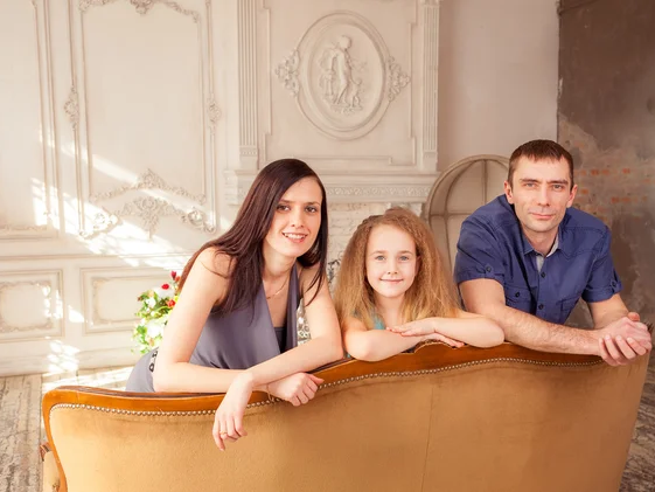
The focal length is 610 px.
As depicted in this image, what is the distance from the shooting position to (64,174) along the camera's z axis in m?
4.76

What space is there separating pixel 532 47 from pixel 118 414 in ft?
20.0

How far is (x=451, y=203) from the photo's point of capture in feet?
19.6

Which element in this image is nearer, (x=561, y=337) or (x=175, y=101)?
(x=561, y=337)

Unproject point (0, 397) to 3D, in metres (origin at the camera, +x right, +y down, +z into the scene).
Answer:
(-2.26, 1.05, 4.20)

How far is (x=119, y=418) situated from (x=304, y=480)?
1.49 feet

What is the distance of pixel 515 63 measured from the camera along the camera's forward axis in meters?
6.20

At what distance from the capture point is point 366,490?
1.51 meters

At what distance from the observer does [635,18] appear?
5.44 meters

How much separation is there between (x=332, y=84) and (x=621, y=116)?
2.69 meters

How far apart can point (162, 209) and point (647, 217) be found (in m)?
4.19

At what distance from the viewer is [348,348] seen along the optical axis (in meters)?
1.70

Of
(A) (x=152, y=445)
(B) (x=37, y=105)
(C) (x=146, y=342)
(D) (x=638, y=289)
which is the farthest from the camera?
(D) (x=638, y=289)

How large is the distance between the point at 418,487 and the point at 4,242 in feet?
13.7

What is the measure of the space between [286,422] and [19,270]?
4040mm

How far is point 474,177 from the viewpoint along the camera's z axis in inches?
236

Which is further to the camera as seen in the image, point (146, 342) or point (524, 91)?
point (524, 91)

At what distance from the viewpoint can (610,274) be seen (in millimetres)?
2421

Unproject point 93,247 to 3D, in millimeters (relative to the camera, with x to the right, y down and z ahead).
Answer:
(-1880, 9, 4893)

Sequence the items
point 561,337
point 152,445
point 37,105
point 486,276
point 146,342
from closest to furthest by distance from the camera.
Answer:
point 152,445, point 561,337, point 486,276, point 146,342, point 37,105

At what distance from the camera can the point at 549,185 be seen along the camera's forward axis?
2.24m

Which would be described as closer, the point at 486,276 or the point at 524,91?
the point at 486,276

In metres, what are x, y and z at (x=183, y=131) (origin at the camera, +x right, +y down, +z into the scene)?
(-1.20, -0.95, 5.07)
